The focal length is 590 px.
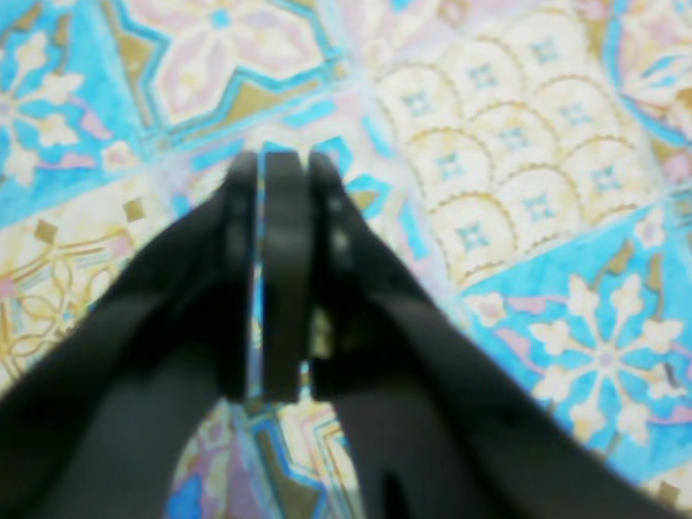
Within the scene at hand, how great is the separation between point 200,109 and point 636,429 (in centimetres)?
20.1

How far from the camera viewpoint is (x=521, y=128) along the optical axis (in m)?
0.233

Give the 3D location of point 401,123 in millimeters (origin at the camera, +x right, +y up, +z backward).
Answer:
(21, 53, -228)

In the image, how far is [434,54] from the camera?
0.231 m

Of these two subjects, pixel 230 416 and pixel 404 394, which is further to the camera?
pixel 230 416

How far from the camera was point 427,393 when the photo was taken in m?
0.068

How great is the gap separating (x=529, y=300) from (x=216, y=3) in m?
0.166

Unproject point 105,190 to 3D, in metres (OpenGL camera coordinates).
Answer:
(-0.091, 0.026, -0.211)

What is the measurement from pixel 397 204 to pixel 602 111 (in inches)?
3.54

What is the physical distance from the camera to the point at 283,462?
0.214m

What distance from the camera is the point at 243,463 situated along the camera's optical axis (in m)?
0.212

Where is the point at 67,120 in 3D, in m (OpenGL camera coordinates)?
(-0.107, 0.053, -0.210)

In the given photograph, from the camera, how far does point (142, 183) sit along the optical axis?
0.697 feet

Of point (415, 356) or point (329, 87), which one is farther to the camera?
point (329, 87)

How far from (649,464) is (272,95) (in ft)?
0.639

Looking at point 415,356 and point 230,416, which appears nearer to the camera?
point 415,356

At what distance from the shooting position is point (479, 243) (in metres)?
0.228

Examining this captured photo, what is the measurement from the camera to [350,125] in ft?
0.738

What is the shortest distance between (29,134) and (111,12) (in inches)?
2.27

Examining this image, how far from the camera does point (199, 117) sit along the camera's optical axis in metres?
0.217

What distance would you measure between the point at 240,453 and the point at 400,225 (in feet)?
0.337
